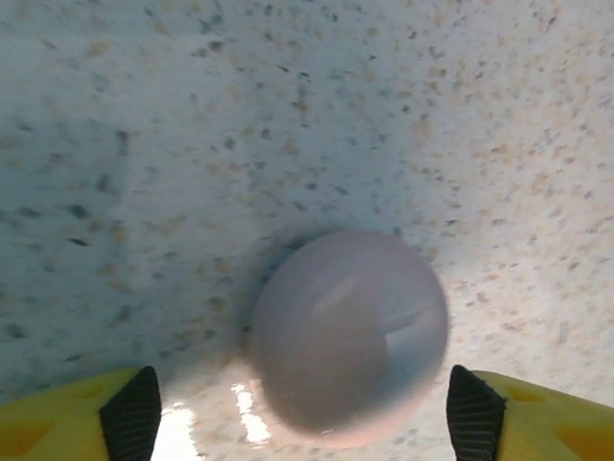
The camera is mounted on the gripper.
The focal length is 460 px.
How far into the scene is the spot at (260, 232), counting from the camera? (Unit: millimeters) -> Somewhere near 105 mm.
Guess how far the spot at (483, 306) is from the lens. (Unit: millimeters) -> The camera is 144 mm from the spot at (483, 306).
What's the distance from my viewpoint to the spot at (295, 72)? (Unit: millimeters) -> It's 105 mm away.
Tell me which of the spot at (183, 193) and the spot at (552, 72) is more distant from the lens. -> The more distant is the spot at (552, 72).
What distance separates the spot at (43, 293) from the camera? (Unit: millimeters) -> The spot at (43, 293) sits about 85 mm away.
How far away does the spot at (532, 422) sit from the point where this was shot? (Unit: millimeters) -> Maybe 71 mm.
